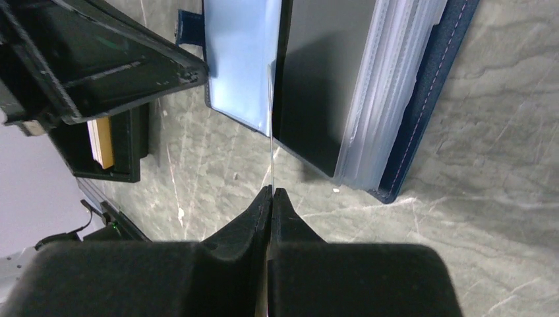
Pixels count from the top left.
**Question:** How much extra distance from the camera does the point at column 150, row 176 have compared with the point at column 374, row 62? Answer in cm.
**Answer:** Roughly 26.8 centimetres

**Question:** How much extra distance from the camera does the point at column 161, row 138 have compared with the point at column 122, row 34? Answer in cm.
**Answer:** Roughly 15.9 centimetres

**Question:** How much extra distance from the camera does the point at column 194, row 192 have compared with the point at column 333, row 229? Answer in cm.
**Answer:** Roughly 11.8 centimetres

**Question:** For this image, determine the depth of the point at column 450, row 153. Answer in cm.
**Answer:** Roughly 12.5 centimetres

